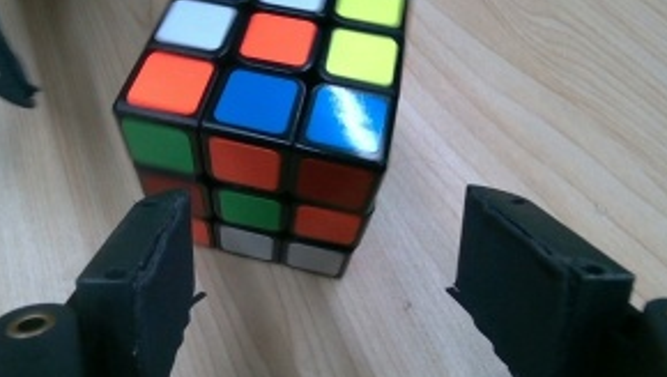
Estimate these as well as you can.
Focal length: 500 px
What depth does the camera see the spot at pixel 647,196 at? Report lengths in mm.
Estimated at 174 mm.
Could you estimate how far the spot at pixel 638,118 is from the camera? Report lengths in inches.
The spot at pixel 638,118 sits about 7.6 in away.
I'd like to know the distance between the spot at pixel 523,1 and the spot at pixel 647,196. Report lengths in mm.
About 99 mm, straight-line.
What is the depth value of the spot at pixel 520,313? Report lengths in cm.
Roughly 8.0 cm.
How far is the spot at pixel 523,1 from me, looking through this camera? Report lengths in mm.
The spot at pixel 523,1 sits about 223 mm away.
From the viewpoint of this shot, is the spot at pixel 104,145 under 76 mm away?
nope
